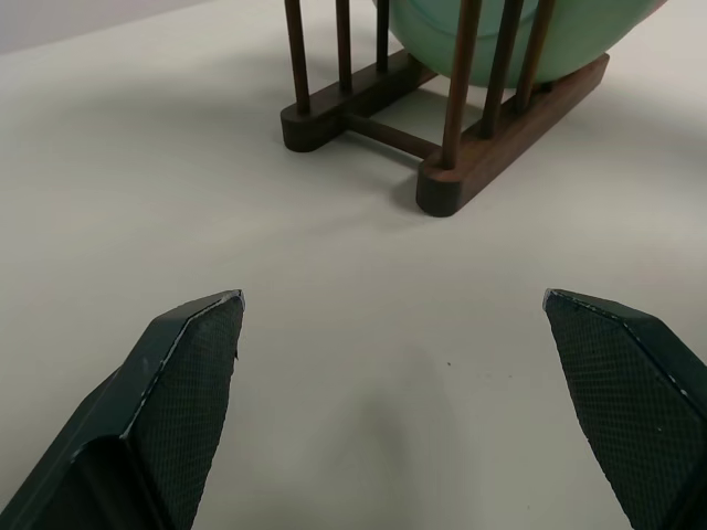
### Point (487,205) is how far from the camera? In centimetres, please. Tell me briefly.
Point (487,205) lies at roughly 21.6 centimetres from the camera.

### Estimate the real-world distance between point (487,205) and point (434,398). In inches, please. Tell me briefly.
Straight-line distance, point (487,205) to point (434,398): 4.4 inches.

